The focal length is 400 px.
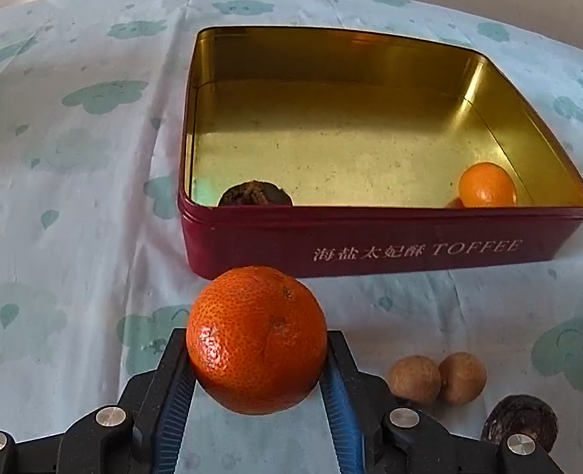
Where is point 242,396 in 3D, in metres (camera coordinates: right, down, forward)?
(-0.012, 0.041, 0.097)

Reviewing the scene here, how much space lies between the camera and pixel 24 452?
0.061 metres

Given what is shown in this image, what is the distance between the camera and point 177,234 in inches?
8.17

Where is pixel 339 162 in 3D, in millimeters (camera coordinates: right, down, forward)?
(31, -47, 253)

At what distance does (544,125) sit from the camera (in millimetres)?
233

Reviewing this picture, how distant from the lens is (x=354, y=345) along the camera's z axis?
181 millimetres

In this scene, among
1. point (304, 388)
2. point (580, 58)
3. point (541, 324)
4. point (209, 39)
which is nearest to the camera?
point (304, 388)

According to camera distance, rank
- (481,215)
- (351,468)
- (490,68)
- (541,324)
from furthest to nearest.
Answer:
(490,68) > (541,324) > (481,215) > (351,468)

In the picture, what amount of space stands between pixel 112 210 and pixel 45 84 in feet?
0.576

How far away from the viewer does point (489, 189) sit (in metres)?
0.217

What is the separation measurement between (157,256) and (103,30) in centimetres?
30.1

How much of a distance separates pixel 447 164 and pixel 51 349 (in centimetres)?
26.8

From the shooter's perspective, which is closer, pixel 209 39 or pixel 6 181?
pixel 6 181

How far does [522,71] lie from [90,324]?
1.632 feet

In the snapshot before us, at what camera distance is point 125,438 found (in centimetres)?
6.8

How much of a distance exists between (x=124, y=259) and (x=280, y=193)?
0.285 ft

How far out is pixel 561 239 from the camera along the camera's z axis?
0.208 m

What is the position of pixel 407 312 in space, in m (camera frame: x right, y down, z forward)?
(0.059, 0.038, 0.194)

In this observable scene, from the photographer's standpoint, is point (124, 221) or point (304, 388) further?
point (124, 221)

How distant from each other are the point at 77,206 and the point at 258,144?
0.120 metres

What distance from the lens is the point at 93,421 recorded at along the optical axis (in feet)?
0.223

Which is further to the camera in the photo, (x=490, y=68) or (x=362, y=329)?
(x=490, y=68)

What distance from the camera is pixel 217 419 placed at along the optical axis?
154 millimetres
